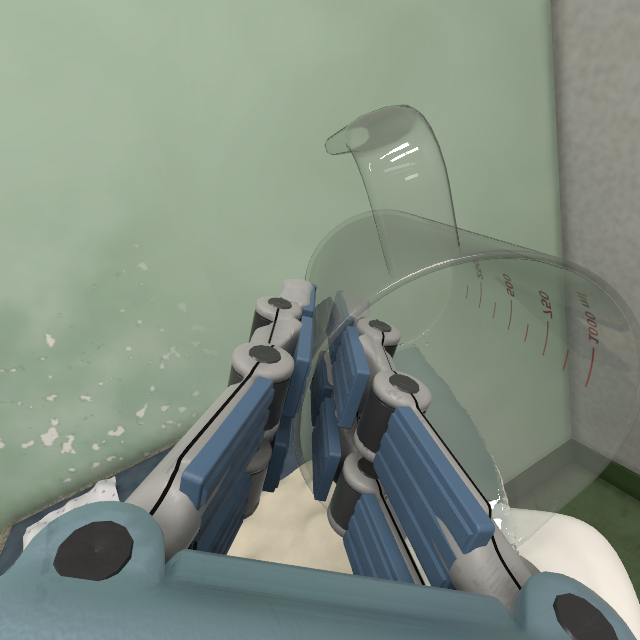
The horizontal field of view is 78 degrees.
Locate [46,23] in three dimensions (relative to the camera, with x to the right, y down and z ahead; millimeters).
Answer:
(-398, -431, 571)

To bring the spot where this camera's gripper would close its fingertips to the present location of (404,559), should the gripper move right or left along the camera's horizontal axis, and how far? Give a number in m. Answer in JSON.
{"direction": "right", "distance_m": 0.021}

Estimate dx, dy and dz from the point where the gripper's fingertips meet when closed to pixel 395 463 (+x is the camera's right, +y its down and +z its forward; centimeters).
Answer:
(1.9, 1.6, -6.1)

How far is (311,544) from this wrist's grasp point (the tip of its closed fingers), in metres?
0.436

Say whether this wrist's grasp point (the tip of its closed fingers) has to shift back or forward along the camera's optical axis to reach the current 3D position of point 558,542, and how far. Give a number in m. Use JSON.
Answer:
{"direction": "forward", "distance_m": 0.052}

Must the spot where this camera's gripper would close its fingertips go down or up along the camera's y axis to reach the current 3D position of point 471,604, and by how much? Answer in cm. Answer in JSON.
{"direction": "down", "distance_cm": 2.3}

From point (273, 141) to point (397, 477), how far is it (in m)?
0.756

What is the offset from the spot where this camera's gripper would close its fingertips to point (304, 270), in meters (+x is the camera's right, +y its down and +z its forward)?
(-0.030, -0.119, 0.680)

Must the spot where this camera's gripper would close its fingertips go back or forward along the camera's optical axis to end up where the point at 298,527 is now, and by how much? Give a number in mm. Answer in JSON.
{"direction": "forward", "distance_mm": 373}

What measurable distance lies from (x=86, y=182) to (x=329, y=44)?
501mm

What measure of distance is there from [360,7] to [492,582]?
0.926 m

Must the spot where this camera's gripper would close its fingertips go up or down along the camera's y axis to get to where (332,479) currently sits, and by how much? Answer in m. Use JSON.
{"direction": "down", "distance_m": 0.032}

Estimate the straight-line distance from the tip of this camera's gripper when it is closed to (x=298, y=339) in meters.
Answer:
0.038

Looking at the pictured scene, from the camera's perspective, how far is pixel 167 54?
0.639 m

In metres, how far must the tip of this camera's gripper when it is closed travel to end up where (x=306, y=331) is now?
0.036

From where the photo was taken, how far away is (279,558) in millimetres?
487

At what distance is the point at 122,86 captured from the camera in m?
0.626

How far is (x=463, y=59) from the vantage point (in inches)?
33.52

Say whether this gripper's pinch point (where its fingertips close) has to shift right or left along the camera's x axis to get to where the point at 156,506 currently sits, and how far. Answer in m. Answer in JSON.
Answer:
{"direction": "left", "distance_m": 0.021}

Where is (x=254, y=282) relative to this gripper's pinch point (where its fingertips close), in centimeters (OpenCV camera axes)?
(-12.9, -9.1, 64.4)
